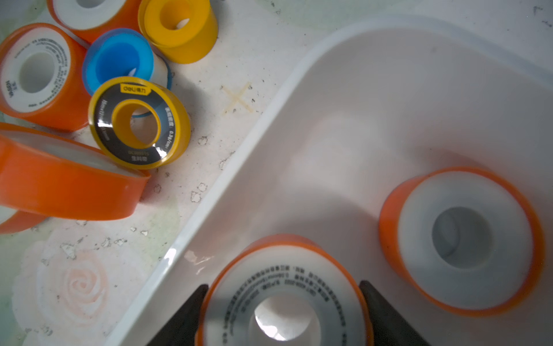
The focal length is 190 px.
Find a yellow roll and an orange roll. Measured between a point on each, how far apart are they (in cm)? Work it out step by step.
Yellow roll: at (187, 43), depth ≈ 14.7 cm
Orange roll: at (89, 18), depth ≈ 14.7 cm
Offset in the image plane ≈ 7.6 cm
Depth offset = 14.7 − 14.7 = 0.0 cm
Total distance = √(offset in the image plane² + depth offset²) = √(7.6² + 0.0²) = 7.6 cm
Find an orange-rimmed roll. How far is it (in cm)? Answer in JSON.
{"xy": [60, 179], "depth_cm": 9.2}
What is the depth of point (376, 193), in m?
0.131
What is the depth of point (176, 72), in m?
0.163
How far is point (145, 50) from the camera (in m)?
0.143
